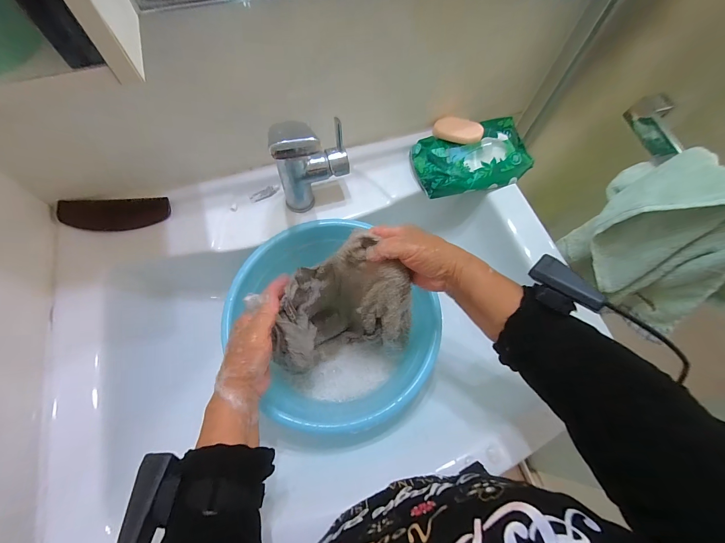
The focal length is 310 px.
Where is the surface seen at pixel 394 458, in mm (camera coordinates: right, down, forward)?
(45, 260, 435)

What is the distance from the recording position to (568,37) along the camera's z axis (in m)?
0.53

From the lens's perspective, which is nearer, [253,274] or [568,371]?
[568,371]

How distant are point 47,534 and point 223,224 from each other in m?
0.43

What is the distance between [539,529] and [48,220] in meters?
0.70

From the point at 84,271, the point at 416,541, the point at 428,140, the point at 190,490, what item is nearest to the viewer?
the point at 416,541

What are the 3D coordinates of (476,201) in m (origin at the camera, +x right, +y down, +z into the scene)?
(0.217, -0.133, 0.597)

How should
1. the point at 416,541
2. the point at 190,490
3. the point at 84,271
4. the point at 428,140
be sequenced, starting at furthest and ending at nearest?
the point at 428,140 → the point at 84,271 → the point at 190,490 → the point at 416,541

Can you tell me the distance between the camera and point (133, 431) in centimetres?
43.2

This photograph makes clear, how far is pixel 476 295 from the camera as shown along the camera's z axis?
1.139ft

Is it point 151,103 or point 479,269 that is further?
point 151,103

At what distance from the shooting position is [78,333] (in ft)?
1.43

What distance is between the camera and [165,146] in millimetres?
512

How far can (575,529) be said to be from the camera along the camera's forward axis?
182 mm

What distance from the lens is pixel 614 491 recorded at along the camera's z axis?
26.2 cm

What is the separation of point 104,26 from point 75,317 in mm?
387

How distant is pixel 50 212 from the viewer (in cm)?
49.6

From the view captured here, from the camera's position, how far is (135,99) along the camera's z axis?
469 millimetres

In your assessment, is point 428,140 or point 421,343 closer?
point 421,343

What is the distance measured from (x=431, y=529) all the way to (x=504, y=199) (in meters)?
0.51

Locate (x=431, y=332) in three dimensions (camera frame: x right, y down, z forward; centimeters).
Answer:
(10.9, 9.6, 49.2)

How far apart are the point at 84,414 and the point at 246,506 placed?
263 millimetres

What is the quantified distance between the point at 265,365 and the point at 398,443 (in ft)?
0.78
